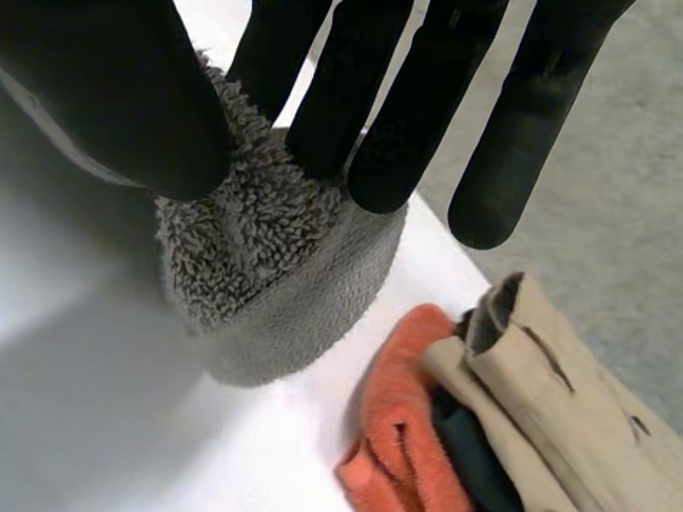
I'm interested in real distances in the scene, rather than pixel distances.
### how far the point at (603, 414) from the point at (433, 411)
about 9.7 cm

### how far the point at (443, 466) from the point at (627, 448)
about 10.4 cm

### how far the point at (100, 428) from the point at (504, 289)
about 31.7 cm

### Work out how far the point at (504, 289) is from the camera's viewpoint.
about 45.8 cm

